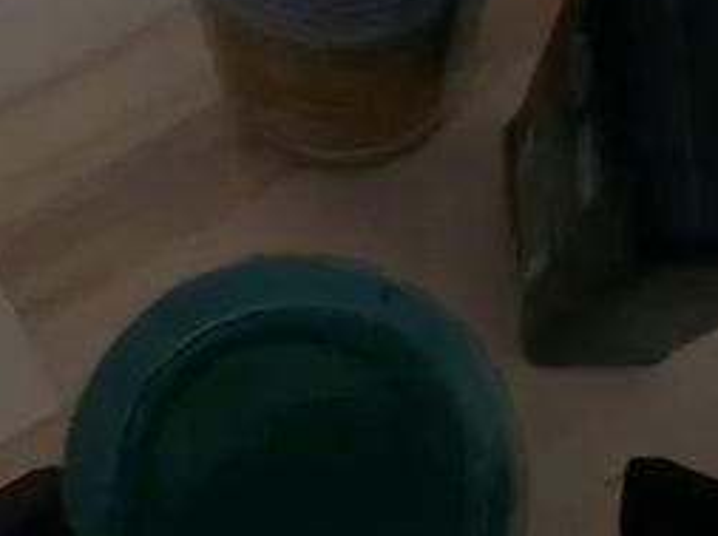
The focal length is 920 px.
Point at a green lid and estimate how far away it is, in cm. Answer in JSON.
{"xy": [293, 480], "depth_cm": 9.1}
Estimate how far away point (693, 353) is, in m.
0.195
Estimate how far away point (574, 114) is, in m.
0.146
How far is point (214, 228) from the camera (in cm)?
21.1
